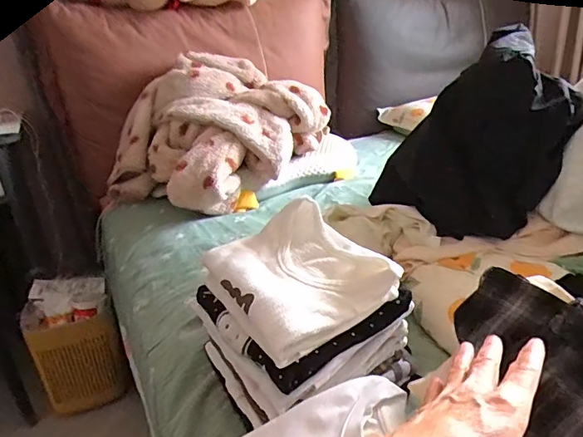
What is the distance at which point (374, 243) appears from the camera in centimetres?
78.6

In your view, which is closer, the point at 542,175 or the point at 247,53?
the point at 542,175

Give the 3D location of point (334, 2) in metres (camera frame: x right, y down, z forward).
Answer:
(0.152, -0.769, 1.644)

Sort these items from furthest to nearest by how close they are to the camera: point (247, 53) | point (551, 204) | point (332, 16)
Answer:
point (332, 16)
point (247, 53)
point (551, 204)

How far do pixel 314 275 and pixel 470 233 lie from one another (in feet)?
1.09

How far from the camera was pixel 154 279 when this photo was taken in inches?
35.08

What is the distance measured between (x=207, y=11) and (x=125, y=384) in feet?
3.73

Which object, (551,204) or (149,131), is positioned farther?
(149,131)

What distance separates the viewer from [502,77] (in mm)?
656

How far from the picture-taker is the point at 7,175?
134.5cm

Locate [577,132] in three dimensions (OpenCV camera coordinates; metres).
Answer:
(0.429, -0.129, 0.694)

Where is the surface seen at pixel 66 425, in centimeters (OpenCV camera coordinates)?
(-60.3, 55.4, 123.7)

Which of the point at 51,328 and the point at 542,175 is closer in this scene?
the point at 542,175

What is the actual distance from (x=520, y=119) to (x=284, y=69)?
970 mm

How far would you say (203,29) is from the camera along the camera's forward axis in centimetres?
141.6

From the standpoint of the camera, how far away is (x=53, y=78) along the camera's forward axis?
1.30 m

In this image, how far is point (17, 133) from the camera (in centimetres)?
125.6

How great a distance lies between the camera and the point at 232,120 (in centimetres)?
110.9

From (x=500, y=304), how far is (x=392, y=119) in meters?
1.36

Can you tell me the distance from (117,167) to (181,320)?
26.13 inches

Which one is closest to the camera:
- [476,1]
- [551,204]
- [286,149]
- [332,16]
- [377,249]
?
[551,204]

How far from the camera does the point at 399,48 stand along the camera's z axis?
5.636ft

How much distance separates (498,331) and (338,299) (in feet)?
0.51
